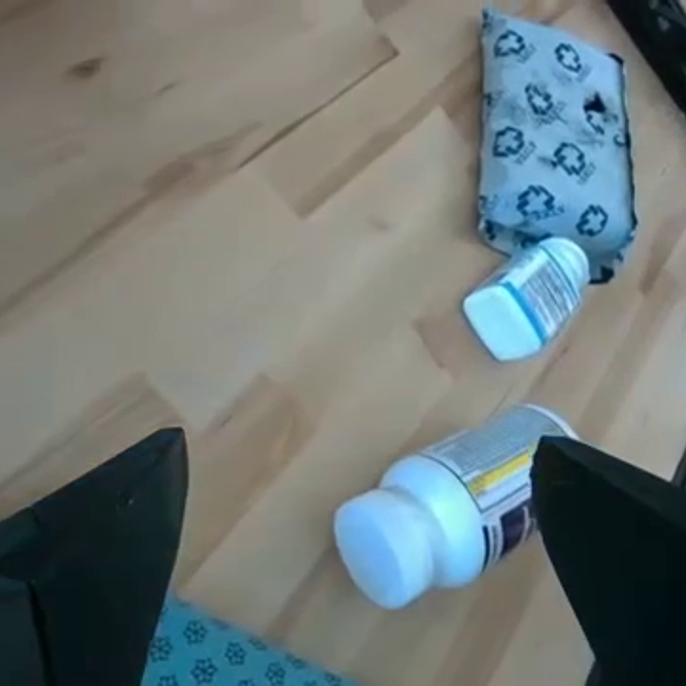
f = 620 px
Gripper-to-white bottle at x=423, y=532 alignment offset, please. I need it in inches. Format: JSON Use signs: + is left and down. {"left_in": -1.7, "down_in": 4.7}
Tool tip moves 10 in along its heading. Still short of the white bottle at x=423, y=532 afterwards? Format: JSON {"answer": false}
